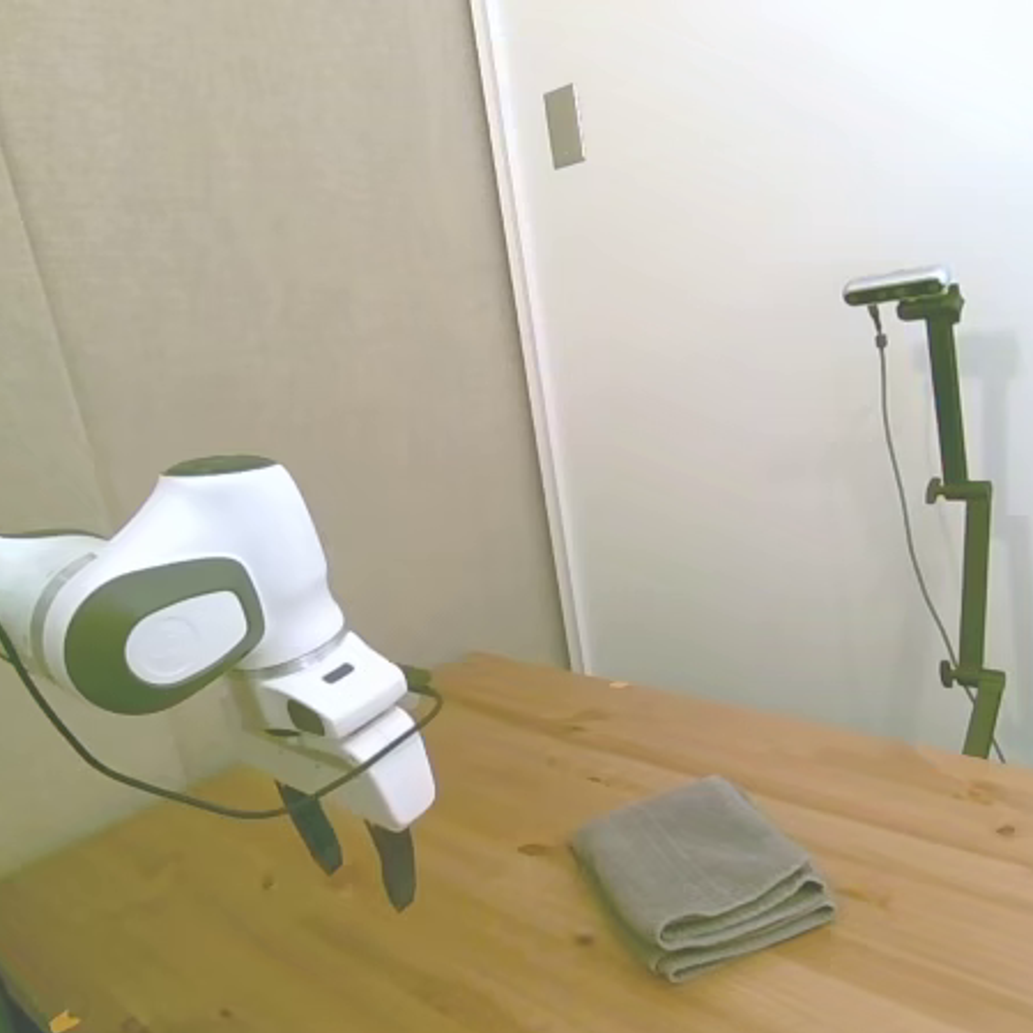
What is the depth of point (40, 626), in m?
0.530
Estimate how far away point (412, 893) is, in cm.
68.6
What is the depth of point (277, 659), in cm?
59.3
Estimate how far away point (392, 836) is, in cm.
64.9
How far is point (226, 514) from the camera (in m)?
0.555
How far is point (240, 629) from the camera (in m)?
0.546
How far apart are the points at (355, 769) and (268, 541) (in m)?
0.166
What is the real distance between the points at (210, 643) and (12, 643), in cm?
13.6
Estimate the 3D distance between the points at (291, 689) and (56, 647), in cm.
13.6
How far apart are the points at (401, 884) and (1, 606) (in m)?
0.327
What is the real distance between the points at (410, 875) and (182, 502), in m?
0.320
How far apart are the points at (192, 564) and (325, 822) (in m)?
0.283
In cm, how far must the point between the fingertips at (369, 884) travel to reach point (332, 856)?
4.2
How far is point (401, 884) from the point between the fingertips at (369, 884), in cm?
5.6
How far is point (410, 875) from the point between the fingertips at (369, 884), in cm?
5.7
